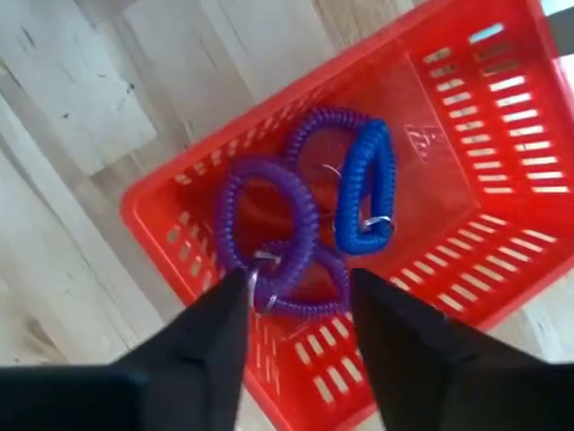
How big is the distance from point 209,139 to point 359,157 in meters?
0.069

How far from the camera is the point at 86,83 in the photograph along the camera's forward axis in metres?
0.154

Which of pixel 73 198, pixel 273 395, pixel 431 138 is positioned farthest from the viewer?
pixel 431 138

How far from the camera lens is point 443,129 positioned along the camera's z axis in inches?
7.56

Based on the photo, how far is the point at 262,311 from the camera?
6.66 inches

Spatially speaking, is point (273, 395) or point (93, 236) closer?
point (273, 395)

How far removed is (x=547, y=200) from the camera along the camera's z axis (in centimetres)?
17.1

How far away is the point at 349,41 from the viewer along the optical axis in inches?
7.00

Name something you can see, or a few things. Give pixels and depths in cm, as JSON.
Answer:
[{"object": "red basket", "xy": [524, 180], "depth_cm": 17.5}]

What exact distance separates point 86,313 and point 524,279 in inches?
7.25

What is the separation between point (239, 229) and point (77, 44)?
101 millimetres

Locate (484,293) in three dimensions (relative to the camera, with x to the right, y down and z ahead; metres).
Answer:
(0.080, 0.032, 0.161)

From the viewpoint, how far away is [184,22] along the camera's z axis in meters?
0.160

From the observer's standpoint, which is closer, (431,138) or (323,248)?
(323,248)

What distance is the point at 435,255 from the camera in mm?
191

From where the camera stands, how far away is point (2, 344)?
160mm

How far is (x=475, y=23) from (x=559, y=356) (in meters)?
0.201

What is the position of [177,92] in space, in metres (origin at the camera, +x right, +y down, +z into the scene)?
(-0.047, -0.052, 0.163)
